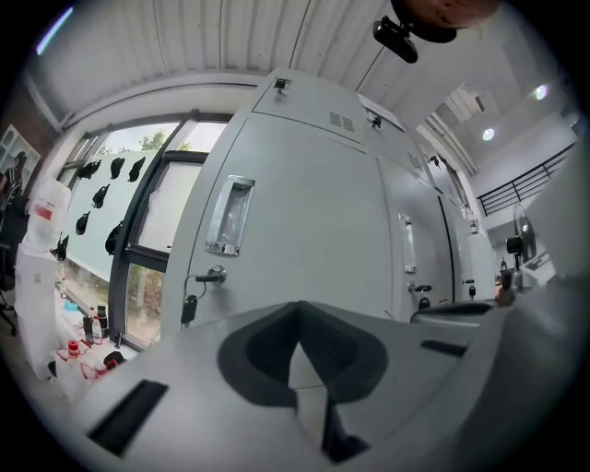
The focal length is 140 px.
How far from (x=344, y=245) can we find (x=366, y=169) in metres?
0.175

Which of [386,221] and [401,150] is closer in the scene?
[386,221]

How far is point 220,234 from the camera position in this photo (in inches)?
5.93

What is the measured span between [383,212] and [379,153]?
0.174 m

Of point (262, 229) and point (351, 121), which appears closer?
point (262, 229)

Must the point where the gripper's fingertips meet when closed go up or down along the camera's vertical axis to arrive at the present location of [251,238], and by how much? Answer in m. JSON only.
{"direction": "up", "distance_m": 0.050}

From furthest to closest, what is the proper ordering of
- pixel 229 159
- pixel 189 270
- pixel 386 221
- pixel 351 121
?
1. pixel 351 121
2. pixel 386 221
3. pixel 229 159
4. pixel 189 270

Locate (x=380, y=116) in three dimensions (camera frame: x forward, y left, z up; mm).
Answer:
(367, -307, 435)

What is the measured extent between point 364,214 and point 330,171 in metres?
0.092

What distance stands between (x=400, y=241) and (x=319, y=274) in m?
0.164

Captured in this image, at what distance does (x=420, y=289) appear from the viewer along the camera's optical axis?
0.165 m

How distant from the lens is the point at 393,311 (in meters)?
0.177

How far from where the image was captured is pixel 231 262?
147mm

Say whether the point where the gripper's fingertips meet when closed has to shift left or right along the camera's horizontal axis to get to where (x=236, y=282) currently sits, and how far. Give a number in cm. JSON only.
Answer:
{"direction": "left", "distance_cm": 7.4}

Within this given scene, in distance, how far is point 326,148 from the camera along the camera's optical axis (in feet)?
0.766

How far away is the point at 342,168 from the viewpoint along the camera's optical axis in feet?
0.748

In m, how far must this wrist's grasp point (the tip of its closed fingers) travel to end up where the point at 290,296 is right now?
0.048

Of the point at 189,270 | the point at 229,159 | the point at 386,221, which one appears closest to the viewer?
the point at 189,270

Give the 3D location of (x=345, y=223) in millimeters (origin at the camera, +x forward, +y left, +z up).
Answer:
(196, -72, 18)

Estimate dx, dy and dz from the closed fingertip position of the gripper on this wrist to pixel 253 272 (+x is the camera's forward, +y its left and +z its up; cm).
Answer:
(4.0, 5.6, 1.2)

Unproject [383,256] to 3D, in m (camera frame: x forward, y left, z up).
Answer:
(0.199, -0.140, -0.034)

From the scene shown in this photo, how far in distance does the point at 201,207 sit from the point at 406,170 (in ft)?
1.522

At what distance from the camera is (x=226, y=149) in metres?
0.183

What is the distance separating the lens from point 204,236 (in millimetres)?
146

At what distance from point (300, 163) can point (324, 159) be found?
51 mm

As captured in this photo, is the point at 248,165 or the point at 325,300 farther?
the point at 248,165

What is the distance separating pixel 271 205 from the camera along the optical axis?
0.579ft
